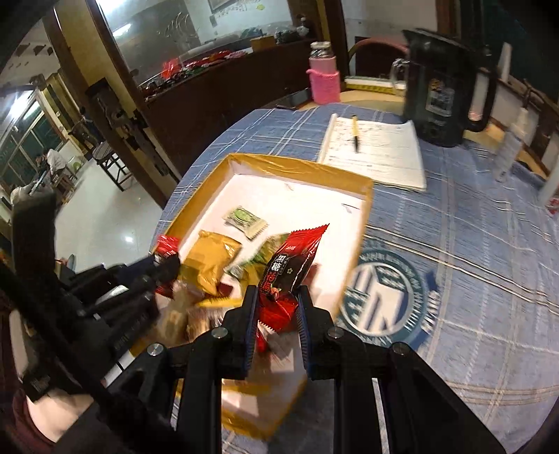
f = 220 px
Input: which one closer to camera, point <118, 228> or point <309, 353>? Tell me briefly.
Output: Should be point <309, 353>.
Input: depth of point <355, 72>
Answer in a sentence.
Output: That's 1.35m.
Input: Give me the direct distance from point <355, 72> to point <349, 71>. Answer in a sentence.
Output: They're about 0.06m apart.
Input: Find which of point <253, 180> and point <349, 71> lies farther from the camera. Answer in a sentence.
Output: My answer is point <349, 71>.
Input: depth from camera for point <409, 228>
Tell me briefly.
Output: Somewhere near 0.24m.
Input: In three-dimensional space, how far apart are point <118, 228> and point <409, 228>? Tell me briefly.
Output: Roughly 2.12m.
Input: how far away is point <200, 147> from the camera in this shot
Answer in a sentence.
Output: The camera is 1.21m from point <200, 147>.
